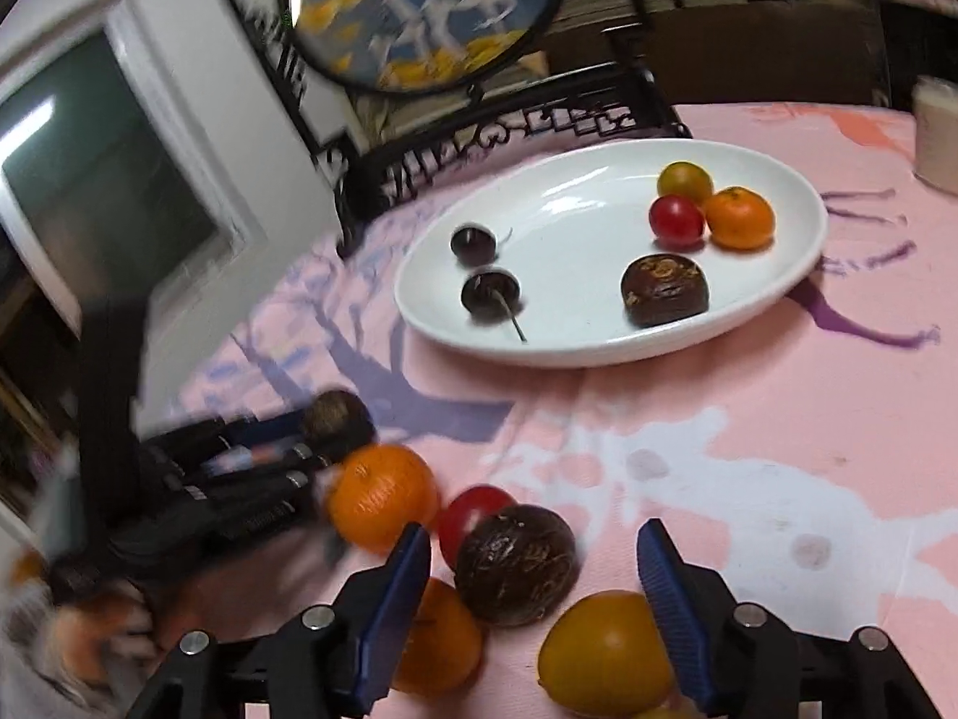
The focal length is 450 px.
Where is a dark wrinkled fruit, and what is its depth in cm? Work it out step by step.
Location: (474, 247)
Edges: (450, 245), (496, 245)
Size in the image = 496 − 450 = 46 px
Real size ≈ 3.0 cm
Distance from the camera = focal length × real size ÷ size in the image = 450 × 3.0 ÷ 46 = 29.3 cm
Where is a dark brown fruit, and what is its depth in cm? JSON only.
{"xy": [518, 560], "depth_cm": 11.7}
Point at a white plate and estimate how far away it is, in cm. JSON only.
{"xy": [575, 210], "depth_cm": 30.1}
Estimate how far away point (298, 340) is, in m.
0.348
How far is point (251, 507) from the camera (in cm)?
13.4
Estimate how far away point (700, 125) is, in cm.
38.4
